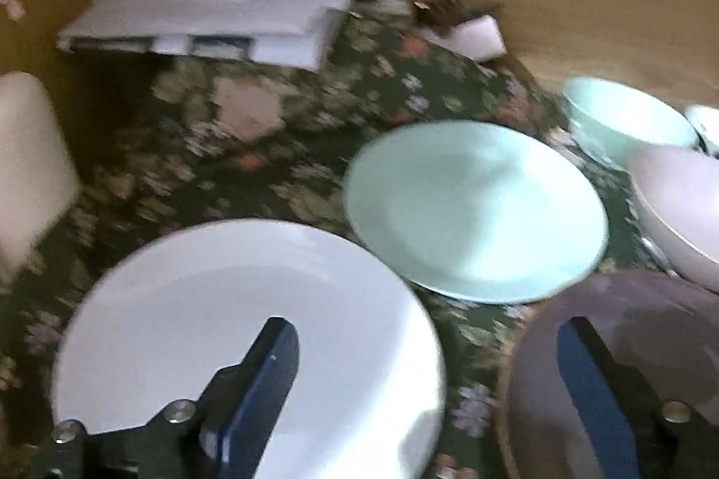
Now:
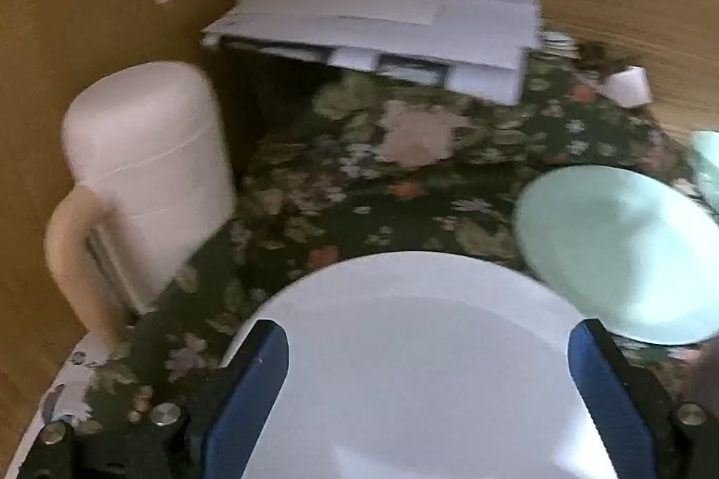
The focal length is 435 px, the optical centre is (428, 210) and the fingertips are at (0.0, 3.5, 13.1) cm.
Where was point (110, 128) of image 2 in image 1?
out of view
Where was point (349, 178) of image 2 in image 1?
[195, 156]
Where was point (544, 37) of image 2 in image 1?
out of view
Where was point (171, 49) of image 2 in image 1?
[33, 55]
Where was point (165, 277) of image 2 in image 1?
[16, 263]
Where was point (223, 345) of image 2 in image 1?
[74, 321]
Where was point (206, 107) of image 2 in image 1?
[36, 111]
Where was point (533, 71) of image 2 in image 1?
[357, 31]
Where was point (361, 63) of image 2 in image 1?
[177, 47]
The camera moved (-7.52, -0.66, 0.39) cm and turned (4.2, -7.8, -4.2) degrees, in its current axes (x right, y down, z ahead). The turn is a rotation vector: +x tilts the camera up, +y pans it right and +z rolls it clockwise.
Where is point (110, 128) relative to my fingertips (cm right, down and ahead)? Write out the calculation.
In image 1: out of view, so can't triangulate
Depth by eye ≈ 14.3 cm
Right of the camera ≈ -13.2 cm
Down from the camera ≈ -3.4 cm
From the fingertips = (right, down, depth) − fingertips = (-13.2, -3.4, 14.3) − (0.0, 3.5, 13.1) = (-13.2, -6.9, 1.2) cm
Between the fingers? no
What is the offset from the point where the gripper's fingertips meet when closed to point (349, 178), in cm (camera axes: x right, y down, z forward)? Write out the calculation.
In image 1: (195, 156)
Lens distortion: too large to triangulate
Depth by eye ≈ 31.9 cm
Right of the camera = (x − centre x) × depth ÷ focal length = (349 − 428) × 31.9 ÷ 435 = -5.8 cm
Down from the camera = (y − centre y) × depth ÷ focal length = (178 − 210) × 31.9 ÷ 435 = -2.3 cm
From the fingertips = (right, down, depth) − fingertips = (-5.8, -2.3, 31.9) − (0.0, 3.5, 13.1) = (-5.8, -5.8, 18.8) cm
Between the fingers? no
